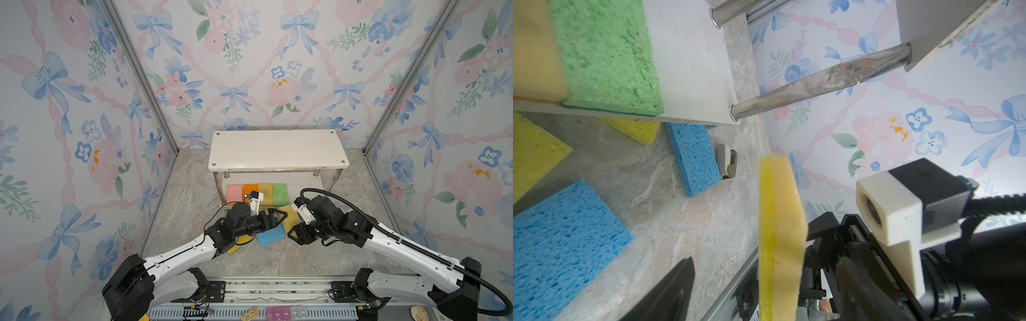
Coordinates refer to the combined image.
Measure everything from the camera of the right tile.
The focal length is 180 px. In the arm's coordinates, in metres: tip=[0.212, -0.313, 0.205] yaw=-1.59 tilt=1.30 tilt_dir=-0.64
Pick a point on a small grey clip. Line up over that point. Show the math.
Small grey clip: at (726, 161)
Going straight down, the gripper lands at: (592, 261)
Error right in the image ≈ 0.161 m
Error up in the image ≈ 0.162 m
Image right, in the arm's axes = (cos(yaw), sin(yaw)) = (cos(-1.59), sin(-1.59)) = (-0.019, -1.000)
Image up, in the arm's axes = (-sin(yaw), cos(yaw)) = (1.000, -0.019)
Move = error right * image right + error up * image up = 0.161 * (-0.019, -1.000) + 0.162 * (1.000, -0.019) = (0.159, -0.164) m
Target = tip + move = (0.212, -0.313) + (0.159, -0.164) = (0.371, -0.477) m
Distance to move = sqrt(0.159^2 + (-0.164)^2) = 0.228 m
Lined up already (within 0.02 m)? 0.228 >= 0.02, so no
